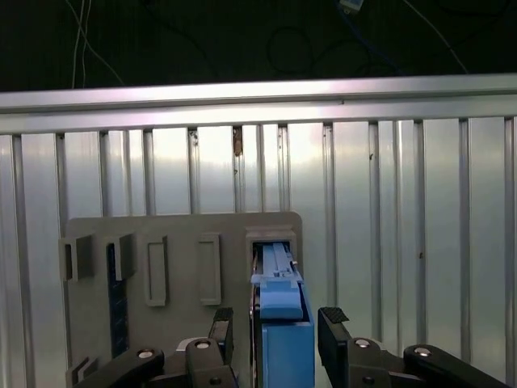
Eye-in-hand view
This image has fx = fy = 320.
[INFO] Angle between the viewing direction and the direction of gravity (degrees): 1
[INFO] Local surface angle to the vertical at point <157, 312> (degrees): 89
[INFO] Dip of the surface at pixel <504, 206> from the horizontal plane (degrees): 0
